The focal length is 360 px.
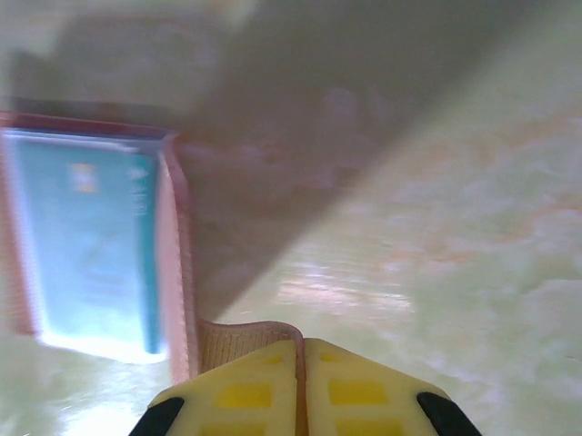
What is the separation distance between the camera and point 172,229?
137 millimetres

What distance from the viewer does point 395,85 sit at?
0.12 meters

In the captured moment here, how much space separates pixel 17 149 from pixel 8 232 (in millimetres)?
50

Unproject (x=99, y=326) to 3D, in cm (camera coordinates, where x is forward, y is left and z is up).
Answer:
(15.3, 8.5, -4.7)

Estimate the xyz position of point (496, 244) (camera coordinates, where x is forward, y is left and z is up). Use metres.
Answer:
(0.136, -0.079, -0.010)

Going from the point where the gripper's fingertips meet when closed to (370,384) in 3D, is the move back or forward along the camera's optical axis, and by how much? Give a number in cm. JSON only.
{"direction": "back", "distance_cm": 2.3}

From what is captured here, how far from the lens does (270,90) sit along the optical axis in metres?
0.13

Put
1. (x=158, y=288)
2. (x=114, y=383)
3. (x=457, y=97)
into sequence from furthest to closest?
(x=114, y=383) → (x=158, y=288) → (x=457, y=97)

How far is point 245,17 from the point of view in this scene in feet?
0.40

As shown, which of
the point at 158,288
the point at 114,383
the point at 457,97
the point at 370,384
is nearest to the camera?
the point at 370,384

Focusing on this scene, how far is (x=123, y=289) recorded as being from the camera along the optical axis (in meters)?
0.15

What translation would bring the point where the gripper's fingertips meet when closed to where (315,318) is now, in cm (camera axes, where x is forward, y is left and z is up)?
(6.2, -0.8, -0.7)

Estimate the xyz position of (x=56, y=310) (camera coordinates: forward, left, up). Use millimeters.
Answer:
(153, 104, -40)

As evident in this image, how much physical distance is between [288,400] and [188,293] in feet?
0.33

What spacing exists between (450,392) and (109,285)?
15.6 cm

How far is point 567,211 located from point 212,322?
150 millimetres

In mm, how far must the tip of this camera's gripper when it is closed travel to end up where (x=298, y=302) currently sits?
61

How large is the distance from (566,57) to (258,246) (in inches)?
4.97

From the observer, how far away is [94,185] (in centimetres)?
13.3

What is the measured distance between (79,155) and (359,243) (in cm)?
11.2

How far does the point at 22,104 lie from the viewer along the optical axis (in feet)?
0.47

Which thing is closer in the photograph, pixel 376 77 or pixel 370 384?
pixel 370 384

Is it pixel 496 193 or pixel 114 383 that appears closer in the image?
pixel 496 193

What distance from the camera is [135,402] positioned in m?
0.18

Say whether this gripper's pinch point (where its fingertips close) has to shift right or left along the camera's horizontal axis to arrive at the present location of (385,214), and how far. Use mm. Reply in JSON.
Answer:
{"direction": "right", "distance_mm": 34}

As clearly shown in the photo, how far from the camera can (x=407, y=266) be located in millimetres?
143

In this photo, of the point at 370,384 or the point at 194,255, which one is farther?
the point at 194,255
